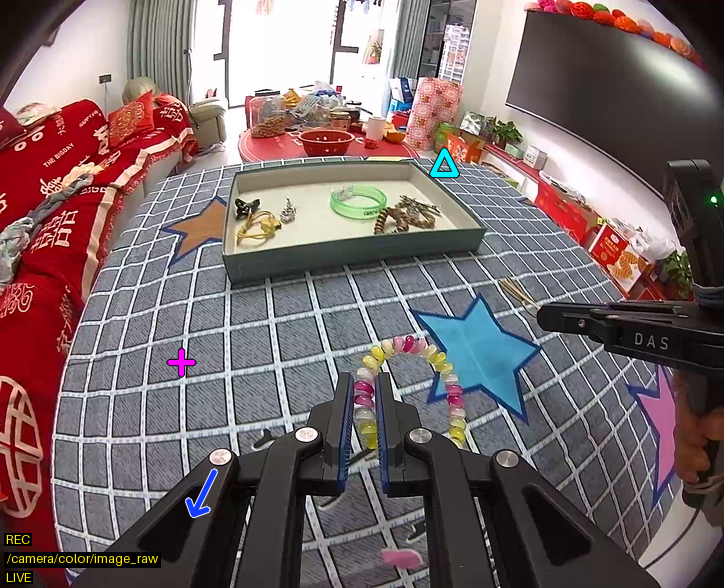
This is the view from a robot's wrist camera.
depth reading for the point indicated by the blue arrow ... 44 millimeters.
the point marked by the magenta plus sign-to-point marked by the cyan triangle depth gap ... 367 millimeters.
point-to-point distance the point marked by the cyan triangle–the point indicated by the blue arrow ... 673 millimeters.
